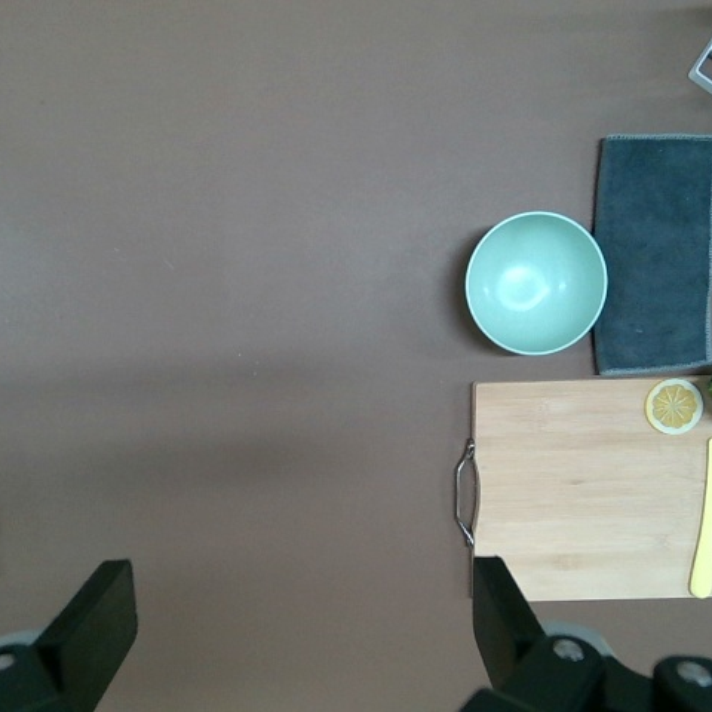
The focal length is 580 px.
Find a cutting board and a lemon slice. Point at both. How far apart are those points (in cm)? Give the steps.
Cutting board: pixel (588, 496), depth ≈ 59.7 cm
Lemon slice: pixel (674, 401), depth ≈ 58.5 cm
Gap across the image ≈ 13.1 cm
Depth gap = 59.7 − 58.5 = 1.2 cm
Straight-line distance = √(gap across the image² + depth gap²) = √(13.1² + 1.2²) = 13.2 cm
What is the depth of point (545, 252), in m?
0.57
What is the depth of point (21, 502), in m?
0.61
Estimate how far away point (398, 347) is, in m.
0.59
